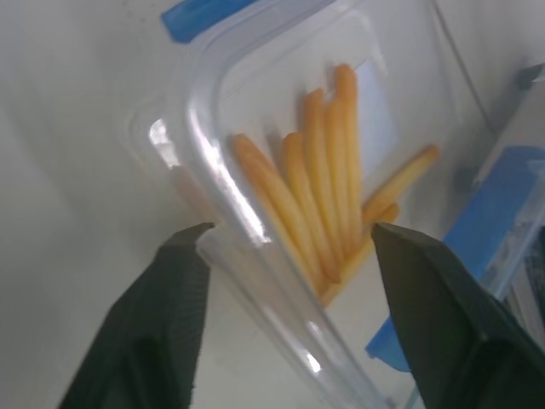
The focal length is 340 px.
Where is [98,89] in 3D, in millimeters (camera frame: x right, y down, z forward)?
(-52, -35, 99)

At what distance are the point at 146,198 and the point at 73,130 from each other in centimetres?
2.8

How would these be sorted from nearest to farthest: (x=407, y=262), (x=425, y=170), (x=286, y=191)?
1. (x=407, y=262)
2. (x=286, y=191)
3. (x=425, y=170)

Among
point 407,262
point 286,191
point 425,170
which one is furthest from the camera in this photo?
point 425,170

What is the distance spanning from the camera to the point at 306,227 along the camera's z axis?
0.137 m

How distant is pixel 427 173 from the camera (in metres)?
0.192

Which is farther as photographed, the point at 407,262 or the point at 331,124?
the point at 331,124

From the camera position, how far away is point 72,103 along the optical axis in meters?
0.097

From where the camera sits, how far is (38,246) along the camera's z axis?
94 mm

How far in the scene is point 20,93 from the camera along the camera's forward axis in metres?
0.091

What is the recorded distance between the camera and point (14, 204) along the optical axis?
9.0 centimetres

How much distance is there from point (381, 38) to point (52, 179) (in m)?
0.154

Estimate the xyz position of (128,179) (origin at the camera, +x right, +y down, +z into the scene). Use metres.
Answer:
(-0.045, -0.008, 0.104)

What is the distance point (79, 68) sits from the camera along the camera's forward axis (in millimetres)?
96

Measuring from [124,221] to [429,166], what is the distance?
15.9 cm

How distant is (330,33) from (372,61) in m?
0.027

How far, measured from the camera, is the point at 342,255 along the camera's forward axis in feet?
0.489

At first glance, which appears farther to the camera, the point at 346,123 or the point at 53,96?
the point at 346,123

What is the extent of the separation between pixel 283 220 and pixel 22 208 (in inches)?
3.30

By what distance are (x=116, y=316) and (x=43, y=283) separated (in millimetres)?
46

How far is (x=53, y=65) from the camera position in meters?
0.094

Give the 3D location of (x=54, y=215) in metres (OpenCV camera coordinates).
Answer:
(-0.063, 0.003, 0.096)

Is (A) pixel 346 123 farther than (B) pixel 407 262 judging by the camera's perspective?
Yes
